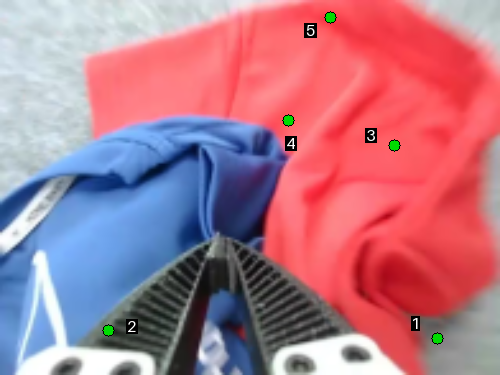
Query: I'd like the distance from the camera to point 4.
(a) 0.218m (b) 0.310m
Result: a
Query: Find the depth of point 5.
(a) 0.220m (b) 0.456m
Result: a
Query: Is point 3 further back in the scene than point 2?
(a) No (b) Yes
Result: b
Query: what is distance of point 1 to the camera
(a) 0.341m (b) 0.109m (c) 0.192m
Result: c
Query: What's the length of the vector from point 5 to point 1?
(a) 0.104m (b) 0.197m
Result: b
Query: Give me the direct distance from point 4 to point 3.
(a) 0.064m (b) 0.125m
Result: a
